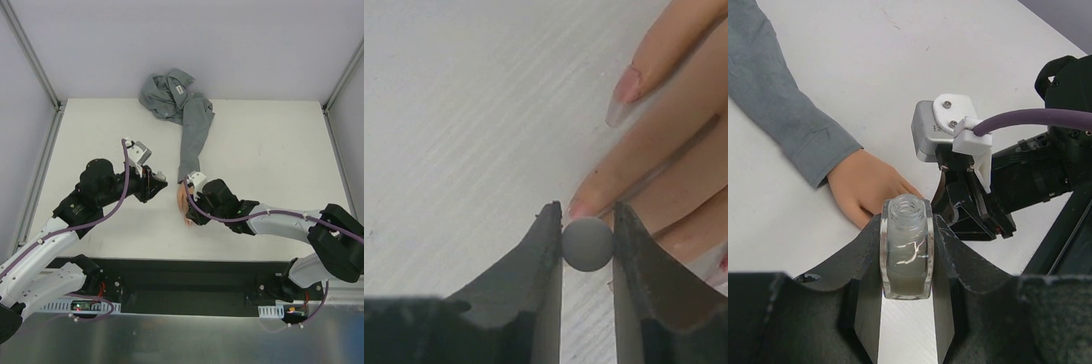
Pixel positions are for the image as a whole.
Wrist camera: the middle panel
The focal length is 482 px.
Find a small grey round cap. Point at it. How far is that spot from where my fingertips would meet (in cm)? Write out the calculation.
Where the fingertips would meet: pixel (589, 216), depth ≈ 14.9 cm
Small grey round cap: pixel (587, 244), depth ≈ 13.2 cm
Forward = object depth - fingertip depth = 13.2 - 14.9 = -1.7 cm
Right of the fingertips ≈ -0.1 cm
Down from the fingertips ≈ 0.6 cm
Distance = √(forward² + right² + down²) = √((-1.7)² + (-0.1)² + 0.6²) = 1.8 cm
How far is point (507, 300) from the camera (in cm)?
7.8
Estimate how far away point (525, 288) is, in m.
0.084
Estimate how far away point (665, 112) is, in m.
0.164
